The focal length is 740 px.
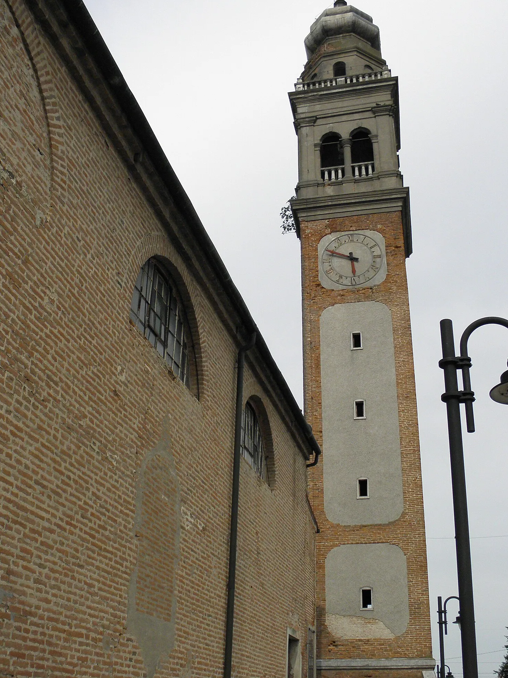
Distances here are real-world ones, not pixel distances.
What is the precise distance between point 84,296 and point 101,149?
68.1 inches

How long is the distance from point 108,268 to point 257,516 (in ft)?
21.6

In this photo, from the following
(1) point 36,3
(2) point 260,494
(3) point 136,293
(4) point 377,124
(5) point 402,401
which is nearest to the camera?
(1) point 36,3

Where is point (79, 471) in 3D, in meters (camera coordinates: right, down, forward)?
(-1.58, 1.19, 6.63)

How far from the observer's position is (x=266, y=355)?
13.3 m

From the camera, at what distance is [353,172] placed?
2529cm

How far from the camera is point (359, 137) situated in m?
26.2

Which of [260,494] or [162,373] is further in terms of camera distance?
[260,494]

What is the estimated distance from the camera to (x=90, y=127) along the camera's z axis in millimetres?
7622

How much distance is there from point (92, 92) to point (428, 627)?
16389 mm

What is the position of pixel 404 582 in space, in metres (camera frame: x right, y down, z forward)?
(4.01, 6.49, 19.62)

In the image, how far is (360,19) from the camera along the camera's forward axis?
29580 millimetres

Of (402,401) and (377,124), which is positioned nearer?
(402,401)

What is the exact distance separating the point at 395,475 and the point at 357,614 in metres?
3.91

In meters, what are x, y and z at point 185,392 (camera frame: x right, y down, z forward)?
(-0.89, 0.69, 9.57)

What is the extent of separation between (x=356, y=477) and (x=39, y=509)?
1590 cm

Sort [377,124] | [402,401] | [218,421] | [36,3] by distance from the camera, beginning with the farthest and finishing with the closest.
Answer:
[377,124], [402,401], [218,421], [36,3]

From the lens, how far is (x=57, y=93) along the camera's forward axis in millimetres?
7058

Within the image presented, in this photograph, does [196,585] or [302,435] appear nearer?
[196,585]

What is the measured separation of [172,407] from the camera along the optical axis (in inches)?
357

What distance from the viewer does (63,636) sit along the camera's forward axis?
6.05 meters

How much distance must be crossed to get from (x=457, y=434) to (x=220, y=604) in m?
6.19

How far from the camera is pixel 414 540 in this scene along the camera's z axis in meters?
20.0
